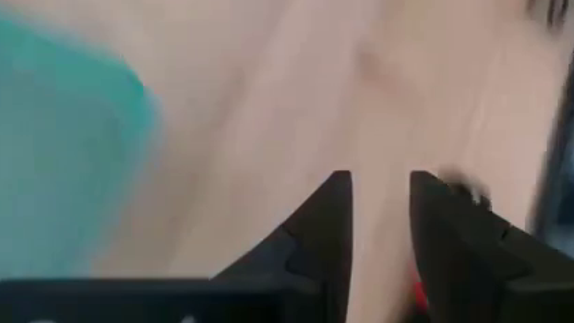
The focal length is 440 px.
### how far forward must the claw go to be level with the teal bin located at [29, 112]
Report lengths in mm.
76 mm

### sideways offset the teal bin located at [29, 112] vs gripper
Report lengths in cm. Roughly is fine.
left 14 cm

